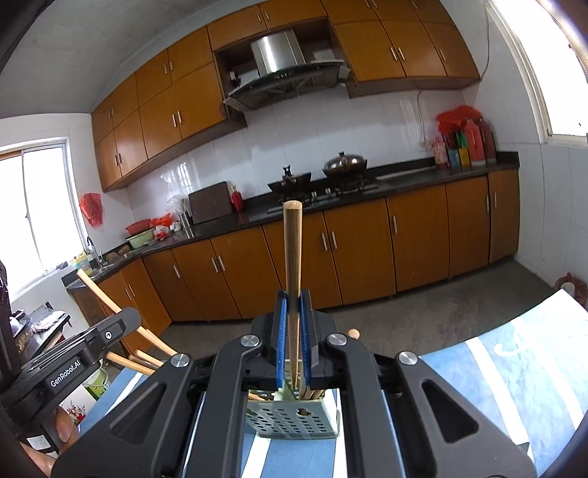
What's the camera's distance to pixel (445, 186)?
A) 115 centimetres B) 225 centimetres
A

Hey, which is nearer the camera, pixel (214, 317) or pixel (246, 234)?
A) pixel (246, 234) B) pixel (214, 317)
A

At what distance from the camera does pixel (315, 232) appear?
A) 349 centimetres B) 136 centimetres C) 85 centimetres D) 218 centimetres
B

